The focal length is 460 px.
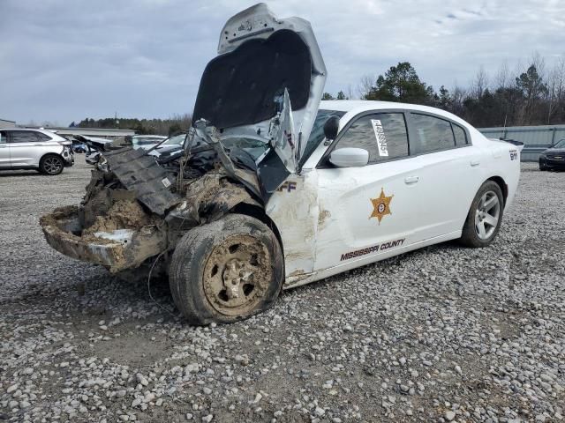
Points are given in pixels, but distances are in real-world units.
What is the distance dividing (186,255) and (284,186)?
0.90 metres

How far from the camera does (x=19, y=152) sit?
1549 centimetres

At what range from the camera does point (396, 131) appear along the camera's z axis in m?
4.21

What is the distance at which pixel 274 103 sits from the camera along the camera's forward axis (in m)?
3.79

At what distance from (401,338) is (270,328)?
34.8 inches

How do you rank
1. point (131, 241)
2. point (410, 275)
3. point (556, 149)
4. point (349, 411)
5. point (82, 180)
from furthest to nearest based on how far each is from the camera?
point (556, 149) → point (82, 180) → point (410, 275) → point (131, 241) → point (349, 411)

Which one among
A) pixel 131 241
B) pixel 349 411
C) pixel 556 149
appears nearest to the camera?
pixel 349 411

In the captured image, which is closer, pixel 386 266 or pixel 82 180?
pixel 386 266

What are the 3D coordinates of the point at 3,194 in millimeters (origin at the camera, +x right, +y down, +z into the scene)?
(-6713, -414, 10969)

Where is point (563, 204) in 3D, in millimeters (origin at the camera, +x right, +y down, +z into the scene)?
(5293, -125, 8594)

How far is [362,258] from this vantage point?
155 inches

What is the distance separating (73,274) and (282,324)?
7.56ft

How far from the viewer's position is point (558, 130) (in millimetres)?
27250

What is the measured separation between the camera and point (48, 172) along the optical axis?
53.2ft

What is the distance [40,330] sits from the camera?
3150 mm

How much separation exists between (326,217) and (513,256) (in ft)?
8.56

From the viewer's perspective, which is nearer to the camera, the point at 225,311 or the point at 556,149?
the point at 225,311

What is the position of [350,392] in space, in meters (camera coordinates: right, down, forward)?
(0.37, 0.97, 2.45)

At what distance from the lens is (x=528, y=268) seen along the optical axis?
179 inches

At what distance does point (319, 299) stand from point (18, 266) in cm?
319

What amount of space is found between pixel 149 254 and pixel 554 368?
2623mm

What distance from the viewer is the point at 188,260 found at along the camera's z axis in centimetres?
296
